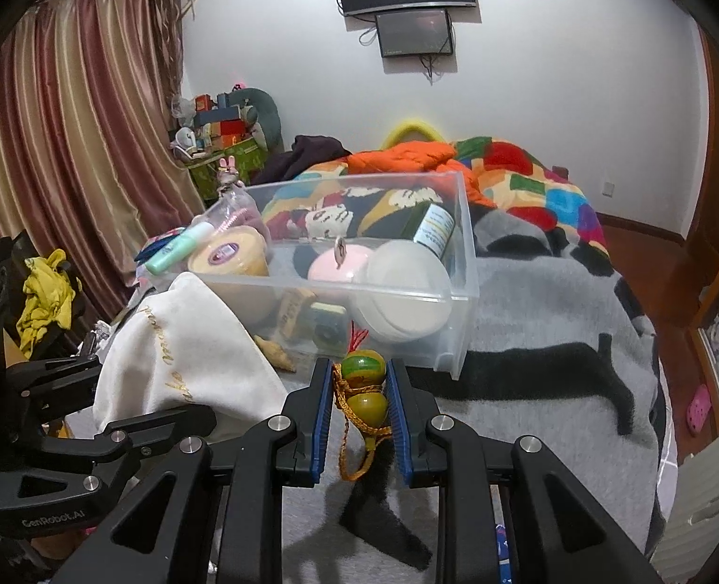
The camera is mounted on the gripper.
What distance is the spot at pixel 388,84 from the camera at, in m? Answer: Approx. 1.363 metres.
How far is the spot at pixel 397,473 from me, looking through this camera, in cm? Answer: Approx. 13.8 centimetres.
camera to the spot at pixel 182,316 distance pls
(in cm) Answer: Approx. 11.7 centimetres.
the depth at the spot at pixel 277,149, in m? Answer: Approx. 1.749 metres.
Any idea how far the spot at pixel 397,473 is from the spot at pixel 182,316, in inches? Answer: Approx. 5.4 inches.
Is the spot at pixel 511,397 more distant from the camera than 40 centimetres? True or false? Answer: False.
